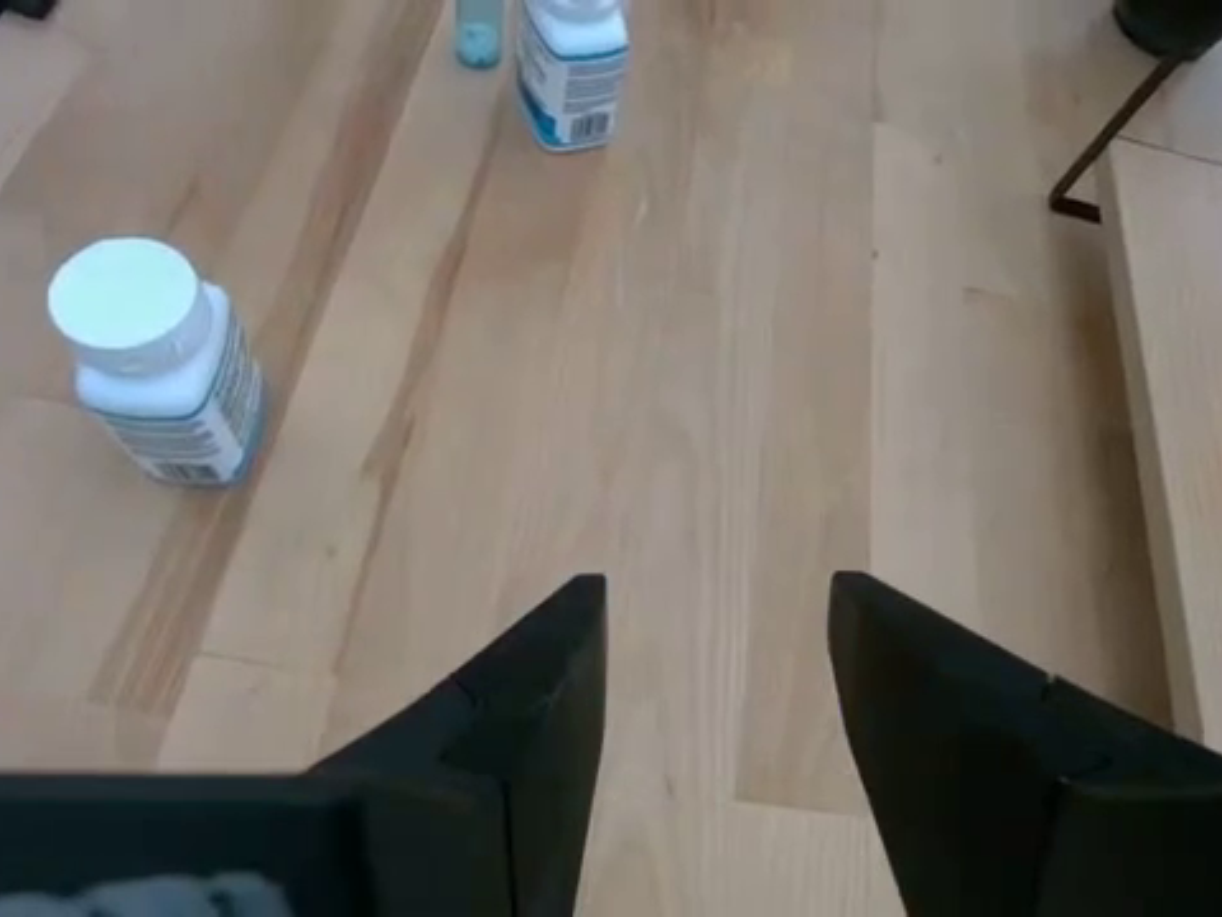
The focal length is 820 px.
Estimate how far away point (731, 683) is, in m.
0.30
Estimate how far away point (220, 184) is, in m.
0.35
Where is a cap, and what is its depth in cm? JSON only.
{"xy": [128, 301], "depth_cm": 23.1}
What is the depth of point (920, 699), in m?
0.08
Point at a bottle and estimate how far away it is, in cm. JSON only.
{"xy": [166, 373], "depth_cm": 24.1}
